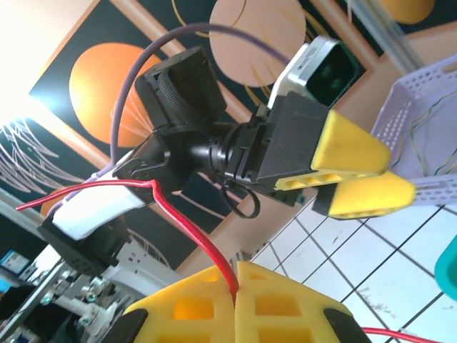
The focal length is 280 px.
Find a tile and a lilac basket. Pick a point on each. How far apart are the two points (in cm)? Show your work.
Tile: pixel (364, 251), depth ≈ 52.5 cm
Lilac basket: pixel (421, 103), depth ≈ 66.7 cm
Difference in the image plane ≈ 37.6 cm
Depth difference = 66.7 - 52.5 = 14.2 cm
Straight-line distance = √(difference in the image plane² + depth difference²) = √(37.6² + 14.2²) = 40.2 cm
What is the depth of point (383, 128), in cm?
62.3
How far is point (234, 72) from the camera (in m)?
0.744
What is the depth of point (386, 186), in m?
0.206
